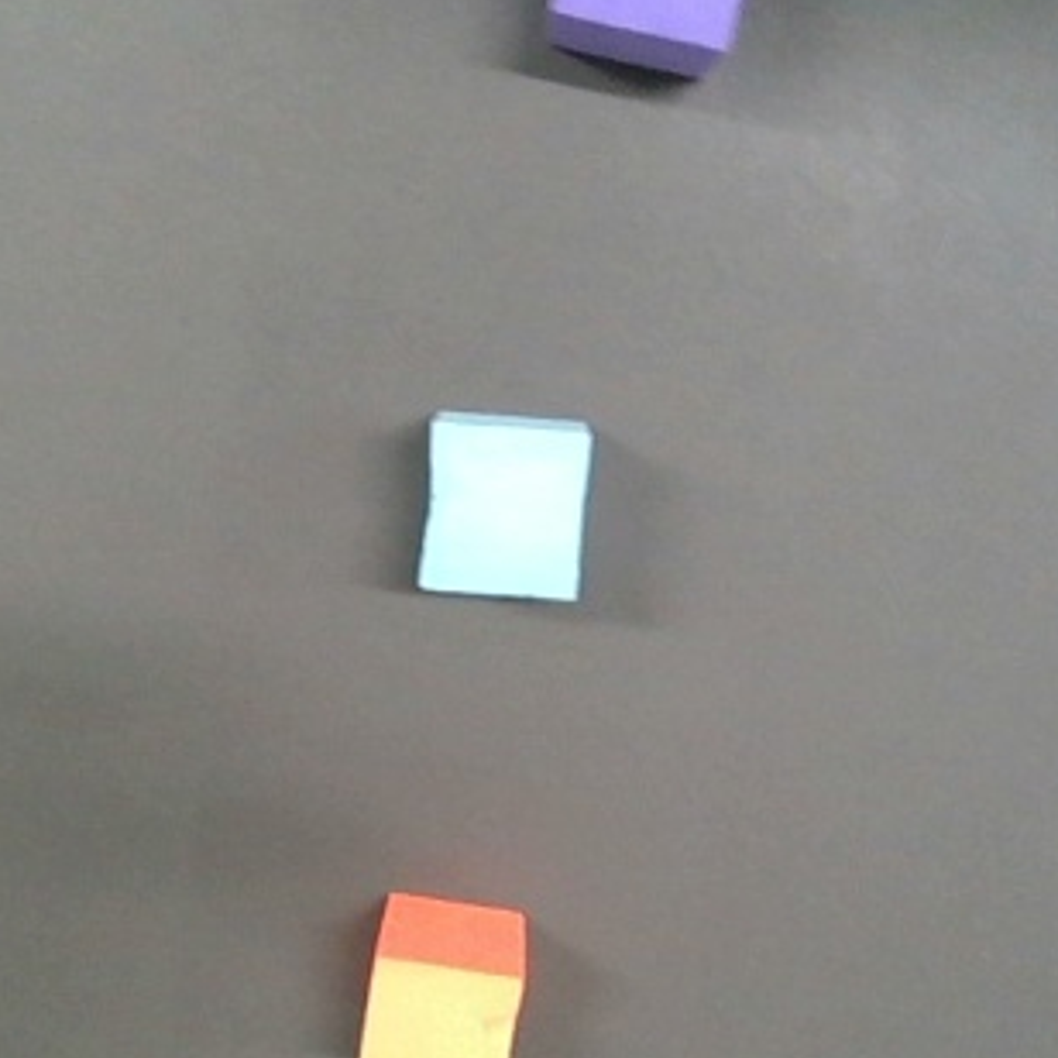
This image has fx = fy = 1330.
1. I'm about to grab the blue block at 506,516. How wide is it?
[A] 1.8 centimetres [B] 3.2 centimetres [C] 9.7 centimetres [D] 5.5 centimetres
D
